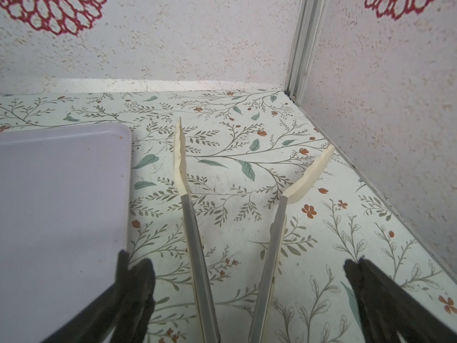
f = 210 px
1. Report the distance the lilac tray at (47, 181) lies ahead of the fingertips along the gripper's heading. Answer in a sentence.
The forward distance from the fingertips along the gripper's pointing direction to the lilac tray at (47, 181) is 0.126 m.
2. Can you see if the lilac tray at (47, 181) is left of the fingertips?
Yes
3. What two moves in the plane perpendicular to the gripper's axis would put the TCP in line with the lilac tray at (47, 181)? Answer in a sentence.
The alignment correction needed for the lilac tray at (47, 181) in the gripper's frame is 0.223 m to the left and 0.036 m down.
